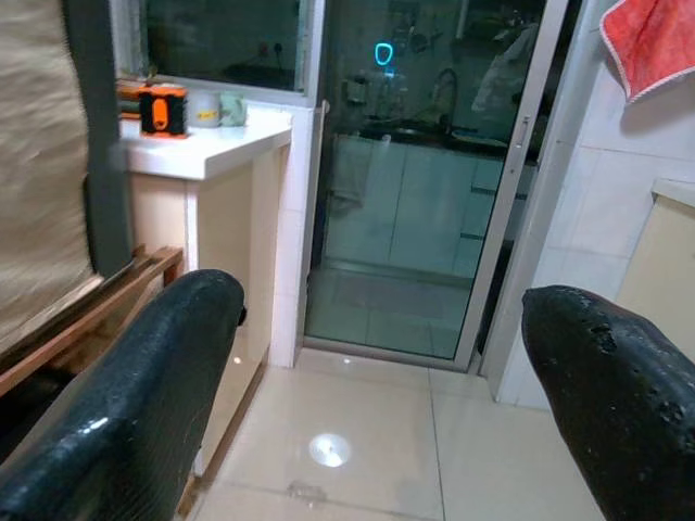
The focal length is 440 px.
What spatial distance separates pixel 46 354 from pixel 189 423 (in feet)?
1.60

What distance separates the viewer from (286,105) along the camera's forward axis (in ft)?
3.66

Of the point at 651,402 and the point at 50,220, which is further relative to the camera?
the point at 50,220

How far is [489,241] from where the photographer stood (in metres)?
1.32

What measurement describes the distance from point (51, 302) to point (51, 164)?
144 millimetres

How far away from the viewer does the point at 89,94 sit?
1.591 ft

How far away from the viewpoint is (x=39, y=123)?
414mm

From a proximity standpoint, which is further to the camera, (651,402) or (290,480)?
(290,480)

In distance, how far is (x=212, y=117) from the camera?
38.95 inches

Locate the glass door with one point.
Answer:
[414,195]

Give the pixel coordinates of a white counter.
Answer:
(207, 148)

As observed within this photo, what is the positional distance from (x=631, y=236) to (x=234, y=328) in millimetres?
1268

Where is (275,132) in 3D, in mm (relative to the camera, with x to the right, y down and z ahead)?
(-166, -282, 1015)

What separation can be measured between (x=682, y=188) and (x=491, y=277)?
52.9 centimetres

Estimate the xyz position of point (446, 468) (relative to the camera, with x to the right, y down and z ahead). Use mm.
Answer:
(248, 531, 1090)

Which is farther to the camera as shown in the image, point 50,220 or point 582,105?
point 582,105

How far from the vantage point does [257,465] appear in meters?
1.04

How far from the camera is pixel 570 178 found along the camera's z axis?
3.559 feet

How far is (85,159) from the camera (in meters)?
0.48
